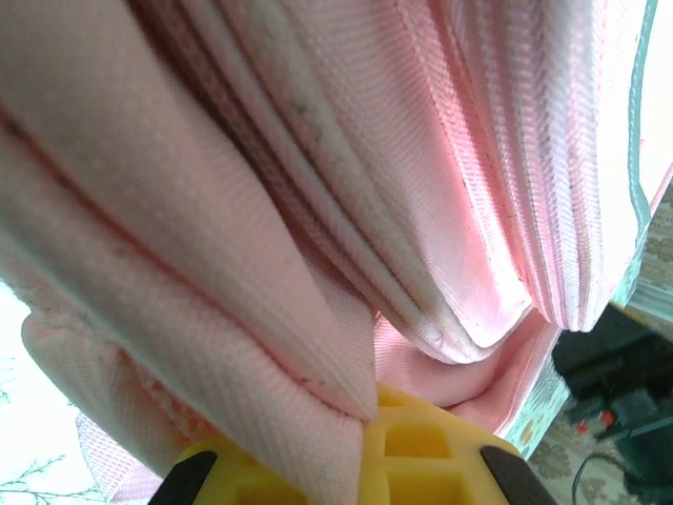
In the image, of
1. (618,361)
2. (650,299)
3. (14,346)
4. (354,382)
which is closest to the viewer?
(354,382)

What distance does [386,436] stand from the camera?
7.0 cm

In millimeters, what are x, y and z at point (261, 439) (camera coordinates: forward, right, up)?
(55, -11, -25)

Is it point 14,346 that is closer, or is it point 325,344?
point 325,344

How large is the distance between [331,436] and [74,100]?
54 millimetres

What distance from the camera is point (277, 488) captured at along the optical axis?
5.9cm

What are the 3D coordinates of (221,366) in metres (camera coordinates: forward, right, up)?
(0.054, -0.016, -0.015)

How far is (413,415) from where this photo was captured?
0.07 m

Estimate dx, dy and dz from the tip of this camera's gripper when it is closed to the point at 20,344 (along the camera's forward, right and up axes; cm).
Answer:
(3.3, -10.1, 0.6)

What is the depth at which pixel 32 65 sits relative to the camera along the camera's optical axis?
4.4cm

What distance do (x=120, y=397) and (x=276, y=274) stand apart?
0.05 m

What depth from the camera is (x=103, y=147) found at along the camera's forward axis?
47 millimetres

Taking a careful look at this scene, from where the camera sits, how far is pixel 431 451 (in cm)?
7.0

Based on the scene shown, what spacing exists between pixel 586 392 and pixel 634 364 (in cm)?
3.1

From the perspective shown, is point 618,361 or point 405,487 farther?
point 618,361

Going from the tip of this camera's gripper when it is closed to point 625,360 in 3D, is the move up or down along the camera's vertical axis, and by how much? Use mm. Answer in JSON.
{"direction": "down", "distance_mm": 29}

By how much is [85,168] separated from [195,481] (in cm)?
4.4

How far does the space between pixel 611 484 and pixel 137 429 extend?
876mm

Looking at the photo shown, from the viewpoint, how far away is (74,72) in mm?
45

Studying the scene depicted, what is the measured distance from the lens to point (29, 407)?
13.5 centimetres

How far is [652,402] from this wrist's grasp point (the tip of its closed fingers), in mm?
214

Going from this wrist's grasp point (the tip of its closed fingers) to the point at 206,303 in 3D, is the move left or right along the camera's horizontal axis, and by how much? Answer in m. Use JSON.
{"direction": "left", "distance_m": 0.020}

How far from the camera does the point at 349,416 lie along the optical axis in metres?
0.07

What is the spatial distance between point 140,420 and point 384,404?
2.04 inches

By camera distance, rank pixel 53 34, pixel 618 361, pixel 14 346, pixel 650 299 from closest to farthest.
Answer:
pixel 53 34, pixel 14 346, pixel 618 361, pixel 650 299

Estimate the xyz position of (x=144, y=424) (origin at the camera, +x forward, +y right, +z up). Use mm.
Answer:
(86, -42, -36)

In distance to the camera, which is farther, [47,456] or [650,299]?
[650,299]
